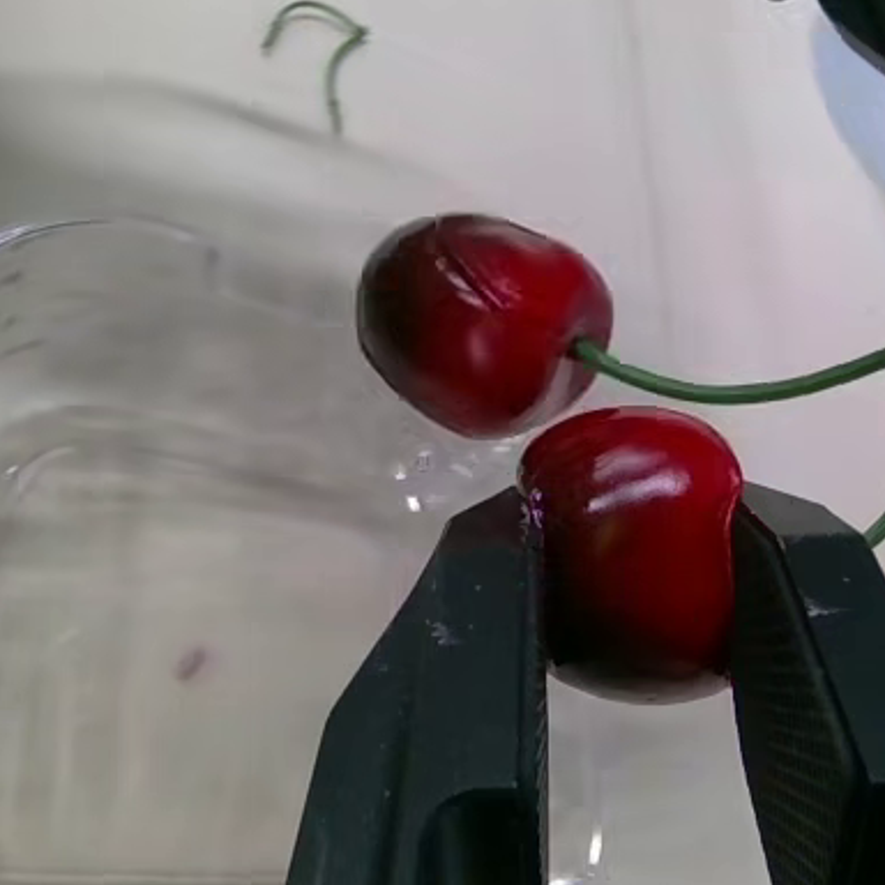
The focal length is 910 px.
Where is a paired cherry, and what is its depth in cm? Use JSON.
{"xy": [482, 321], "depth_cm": 10.5}
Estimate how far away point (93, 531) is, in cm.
23.0
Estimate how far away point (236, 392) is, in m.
0.263
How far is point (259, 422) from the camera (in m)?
0.264
